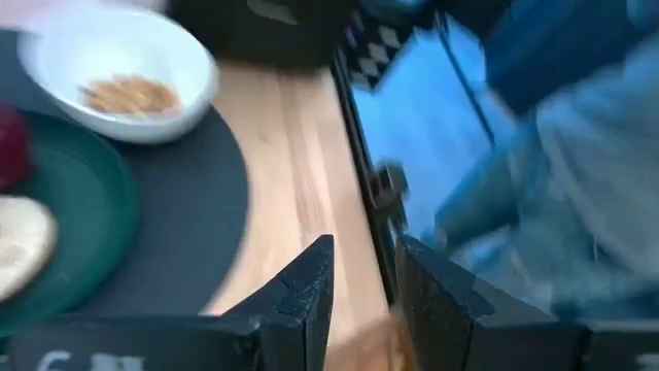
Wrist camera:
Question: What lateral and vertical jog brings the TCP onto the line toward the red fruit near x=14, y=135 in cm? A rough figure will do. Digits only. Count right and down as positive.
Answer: (-25, -1)

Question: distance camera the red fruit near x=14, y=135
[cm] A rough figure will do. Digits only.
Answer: 25

